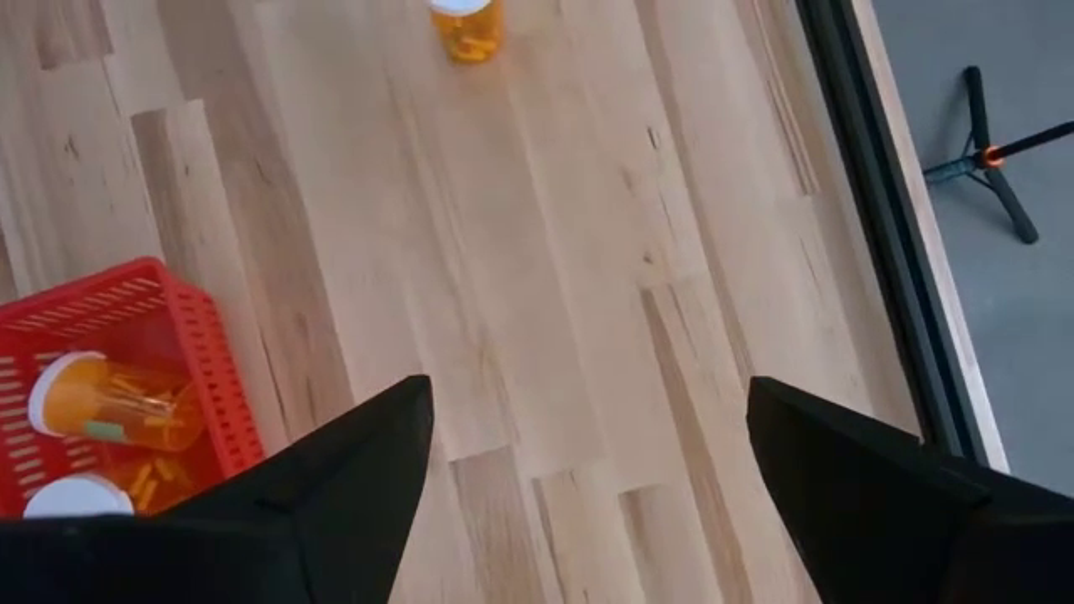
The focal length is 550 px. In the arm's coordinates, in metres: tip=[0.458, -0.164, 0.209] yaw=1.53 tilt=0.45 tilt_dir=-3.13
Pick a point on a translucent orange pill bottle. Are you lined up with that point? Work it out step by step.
Translucent orange pill bottle: at (467, 36)
Going straight down, the gripper lands at: (572, 369)
Gap right in the image ≈ -0.059 m
Gap up in the image ≈ 0.182 m
Image right, in the arm's axes = (cos(yaw), sin(yaw)) = (cos(1.53), sin(1.53)) = (0.041, 0.999)
Image up, in the arm's axes = (-sin(yaw), cos(yaw)) = (-0.999, 0.041)
Move = gap right · image right + gap up · image up = -0.059 · (0.041, 0.999) + 0.182 · (-0.999, 0.041) = (-0.184, -0.051) m
Target = tip + move = (0.458, -0.164) + (-0.184, -0.051) = (0.274, -0.215) m
Length of the move = √((-0.184)² + (-0.051)²) = 0.191 m
Lined up (within 0.02 m)? 0.191 ≥ 0.02, so no
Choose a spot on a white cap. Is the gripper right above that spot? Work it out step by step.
White cap: at (84, 494)
Going straight down, the gripper lands at: (572, 369)
Gap right in the image ≈ -0.227 m
Gap up in the image ≈ -0.057 m
Image right, in the arm's axes = (cos(yaw), sin(yaw)) = (cos(1.53), sin(1.53)) = (0.041, 0.999)
Image up, in the arm's axes = (-sin(yaw), cos(yaw)) = (-0.999, 0.041)
Move = gap right · image right + gap up · image up = -0.227 · (0.041, 0.999) + (-0.057) · (-0.999, 0.041) = (0.048, -0.229) m
Target = tip + move = (0.458, -0.164) + (0.048, -0.229) = (0.506, -0.393) m
Length of the move = √(0.048² + (-0.229)²) = 0.234 m
Lined up (within 0.02 m)? 0.234 ≥ 0.02, so no
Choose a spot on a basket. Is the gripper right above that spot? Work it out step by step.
Basket: at (128, 312)
Going straight down, the gripper lands at: (572, 369)
Gap right in the image ≈ -0.254 m
Gap up in the image ≈ 0.030 m
Image right, in the arm's axes = (cos(yaw), sin(yaw)) = (cos(1.53), sin(1.53)) = (0.041, 0.999)
Image up, in the arm's axes = (-sin(yaw), cos(yaw)) = (-0.999, 0.041)
Move = gap right · image right + gap up · image up = -0.254 · (0.041, 0.999) + 0.030 · (-0.999, 0.041) = (-0.040, -0.253) m
Target = tip + move = (0.458, -0.164) + (-0.040, -0.253) = (0.418, -0.417) m
Length of the move = √((-0.040)² + (-0.253)²) = 0.256 m
Lined up (within 0.02 m)? 0.256 ≥ 0.02, so no
